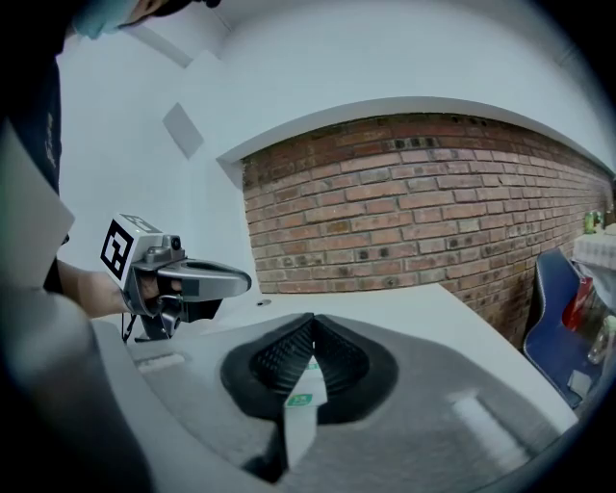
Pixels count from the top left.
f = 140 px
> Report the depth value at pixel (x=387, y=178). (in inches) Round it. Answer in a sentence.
In this image, the depth of pixel (x=387, y=178) is roughly 20 inches.
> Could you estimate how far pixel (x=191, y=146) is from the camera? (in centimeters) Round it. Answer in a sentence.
The distance between the lens and pixel (x=191, y=146) is 49 centimeters.
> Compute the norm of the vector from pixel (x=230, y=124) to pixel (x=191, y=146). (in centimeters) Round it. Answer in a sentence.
Pixel (x=230, y=124) and pixel (x=191, y=146) sit about 22 centimeters from each other.
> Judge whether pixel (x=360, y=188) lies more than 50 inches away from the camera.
No
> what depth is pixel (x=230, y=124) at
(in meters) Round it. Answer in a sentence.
Pixel (x=230, y=124) has a depth from the camera of 0.49 meters.
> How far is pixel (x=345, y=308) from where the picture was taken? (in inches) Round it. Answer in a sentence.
The range from the camera to pixel (x=345, y=308) is 19 inches.
